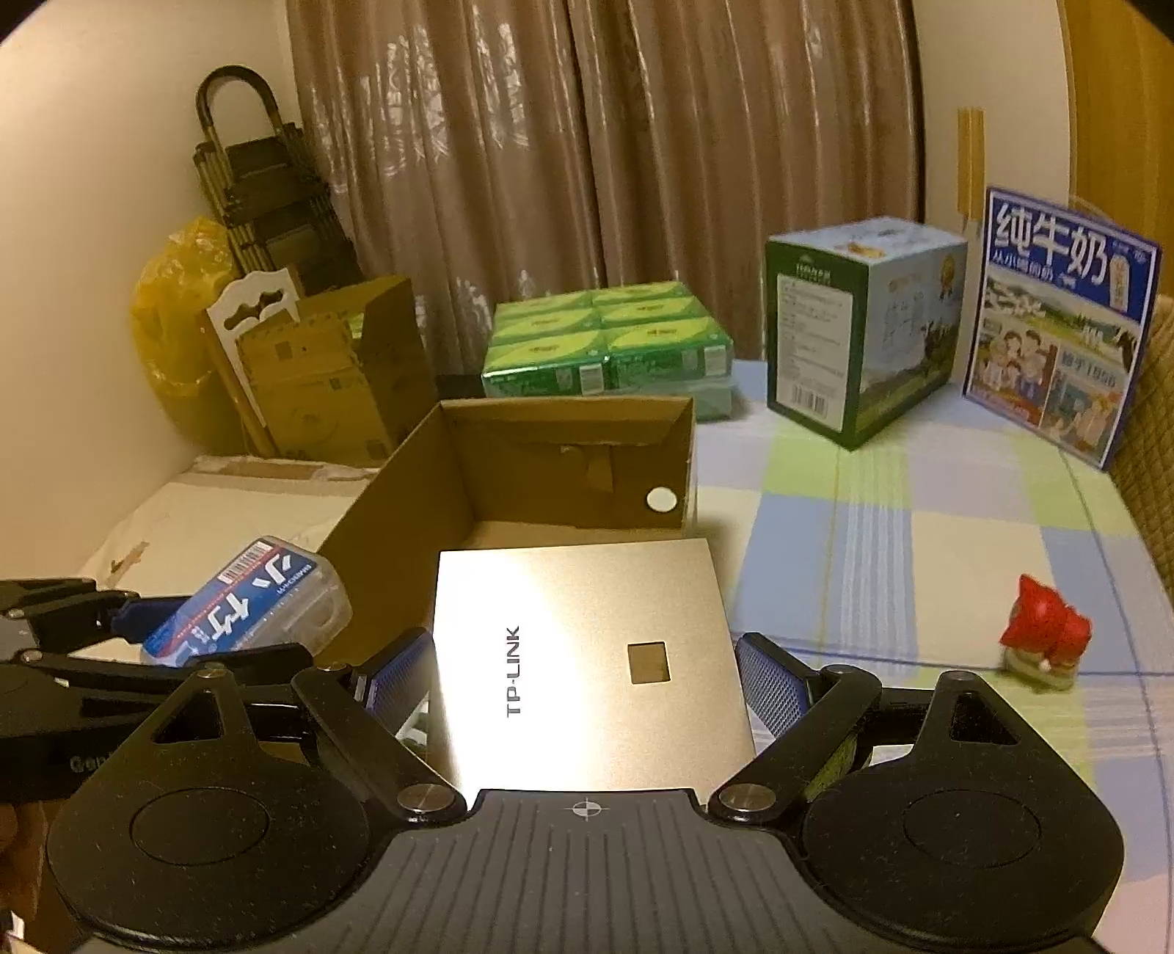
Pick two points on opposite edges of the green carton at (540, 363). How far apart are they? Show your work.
True size: about 12.8 cm
Opposite edges: (483, 365), (604, 362)
Size in pixels = sqrt((604 - 483)^2 + (365 - 362)^2) = 121 px
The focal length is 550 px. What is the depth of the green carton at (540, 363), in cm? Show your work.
Depth = focal length * true size / size in pixels = 550 * 12.8 / 121 = 58.2 cm
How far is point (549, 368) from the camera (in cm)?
54.7
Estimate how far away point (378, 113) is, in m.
1.322
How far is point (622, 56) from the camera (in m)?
1.063
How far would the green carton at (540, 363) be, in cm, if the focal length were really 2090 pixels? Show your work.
Depth = focal length * true size / size in pixels = 2090 * 12.8 / 121 = 221.1 cm
